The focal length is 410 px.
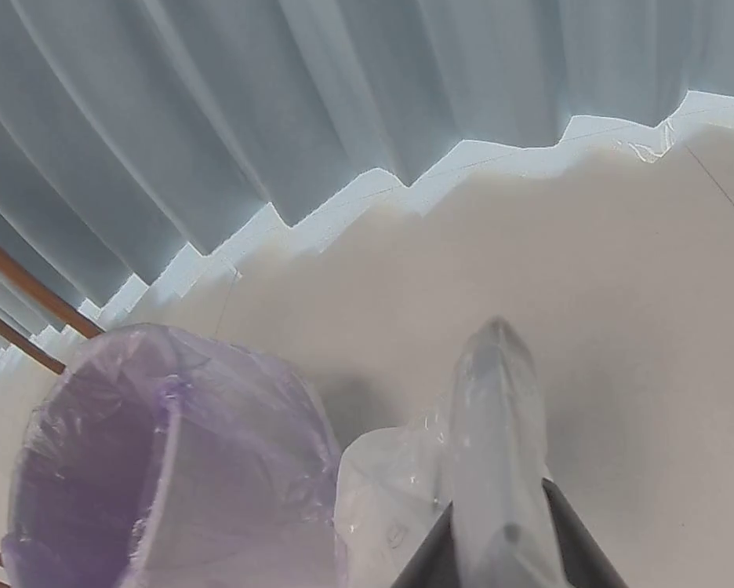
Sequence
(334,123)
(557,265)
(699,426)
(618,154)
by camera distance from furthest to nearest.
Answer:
(334,123), (618,154), (557,265), (699,426)

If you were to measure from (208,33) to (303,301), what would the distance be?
15.56 inches

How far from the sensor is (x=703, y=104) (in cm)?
48.5

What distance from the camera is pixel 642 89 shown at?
1.488 ft

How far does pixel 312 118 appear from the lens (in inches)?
25.11

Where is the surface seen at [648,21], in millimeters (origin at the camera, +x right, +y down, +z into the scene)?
(341, -369, 377)

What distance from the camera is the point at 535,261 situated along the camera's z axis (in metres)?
0.471

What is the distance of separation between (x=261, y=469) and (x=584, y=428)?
10.86 inches

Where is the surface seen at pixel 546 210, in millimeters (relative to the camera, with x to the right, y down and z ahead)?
(242, -117, 514)

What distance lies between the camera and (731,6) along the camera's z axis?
1.102ft

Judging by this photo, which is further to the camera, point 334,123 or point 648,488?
point 334,123

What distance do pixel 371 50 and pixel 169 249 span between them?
1.924ft

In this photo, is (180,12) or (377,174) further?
(377,174)

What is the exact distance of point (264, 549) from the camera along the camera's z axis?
0.241 m

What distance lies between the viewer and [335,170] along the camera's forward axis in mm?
700

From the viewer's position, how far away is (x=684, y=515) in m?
0.238

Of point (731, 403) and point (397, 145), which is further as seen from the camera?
point (397, 145)

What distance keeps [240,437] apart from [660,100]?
65.1 cm

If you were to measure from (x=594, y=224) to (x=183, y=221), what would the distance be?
677 millimetres

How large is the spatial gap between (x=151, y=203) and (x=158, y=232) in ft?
0.195

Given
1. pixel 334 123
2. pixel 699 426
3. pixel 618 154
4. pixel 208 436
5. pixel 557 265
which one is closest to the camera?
pixel 208 436

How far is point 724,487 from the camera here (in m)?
0.229

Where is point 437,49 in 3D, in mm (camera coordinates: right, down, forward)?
(83, -358, 540)
